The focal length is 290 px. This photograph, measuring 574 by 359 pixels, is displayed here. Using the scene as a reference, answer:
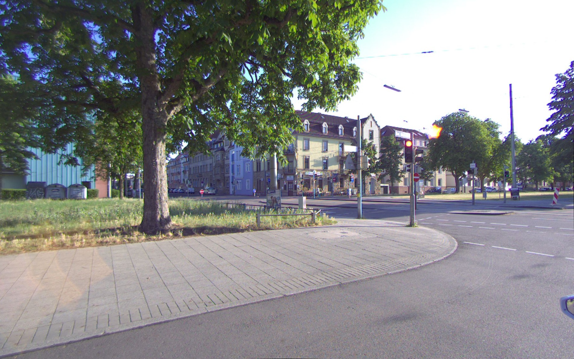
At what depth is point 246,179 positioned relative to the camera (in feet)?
225

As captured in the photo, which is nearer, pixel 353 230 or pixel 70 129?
pixel 353 230

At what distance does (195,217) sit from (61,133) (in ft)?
21.5

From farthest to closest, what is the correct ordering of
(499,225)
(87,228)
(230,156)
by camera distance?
(230,156) > (499,225) > (87,228)

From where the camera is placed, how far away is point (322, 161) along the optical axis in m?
59.5

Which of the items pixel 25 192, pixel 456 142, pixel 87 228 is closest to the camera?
pixel 87 228

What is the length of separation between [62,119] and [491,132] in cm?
7229

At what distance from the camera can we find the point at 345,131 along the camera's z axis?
63.1m

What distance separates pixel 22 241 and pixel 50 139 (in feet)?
20.0

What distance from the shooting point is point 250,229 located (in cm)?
831

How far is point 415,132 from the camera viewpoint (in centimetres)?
7953

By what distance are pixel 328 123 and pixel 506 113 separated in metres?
34.6

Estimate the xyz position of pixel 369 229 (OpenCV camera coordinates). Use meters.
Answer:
(2.42, 1.38, 8.85)

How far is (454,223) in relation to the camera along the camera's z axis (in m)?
11.5

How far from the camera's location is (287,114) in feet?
33.1

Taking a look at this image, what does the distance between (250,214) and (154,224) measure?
4660 mm

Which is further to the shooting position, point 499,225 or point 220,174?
point 220,174

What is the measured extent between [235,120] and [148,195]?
564cm

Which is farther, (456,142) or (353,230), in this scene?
(456,142)

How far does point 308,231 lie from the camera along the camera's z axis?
8455 millimetres

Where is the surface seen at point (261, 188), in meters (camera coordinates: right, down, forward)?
(-5.90, 1.31, 62.49)

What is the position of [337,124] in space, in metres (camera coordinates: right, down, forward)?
(10.21, -11.42, 61.63)

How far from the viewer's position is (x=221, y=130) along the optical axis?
41.8 ft
